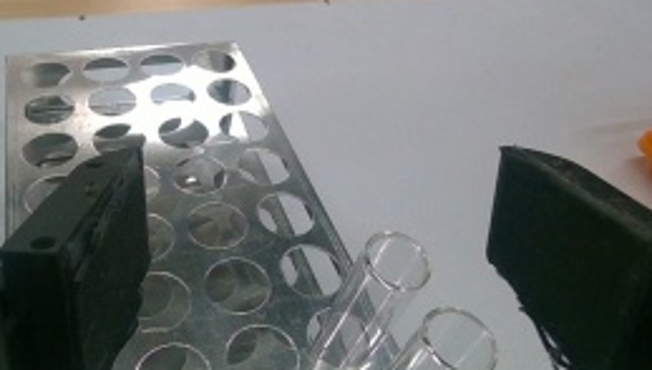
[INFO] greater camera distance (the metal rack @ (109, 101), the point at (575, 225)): metal rack @ (109, 101)
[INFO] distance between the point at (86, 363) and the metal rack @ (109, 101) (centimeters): 15.9
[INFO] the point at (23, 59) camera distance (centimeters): 21.6
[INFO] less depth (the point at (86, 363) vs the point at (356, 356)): point at (86, 363)
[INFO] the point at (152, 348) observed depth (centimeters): 13.8
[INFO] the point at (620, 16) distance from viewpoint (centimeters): 54.7
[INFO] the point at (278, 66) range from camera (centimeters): 37.9
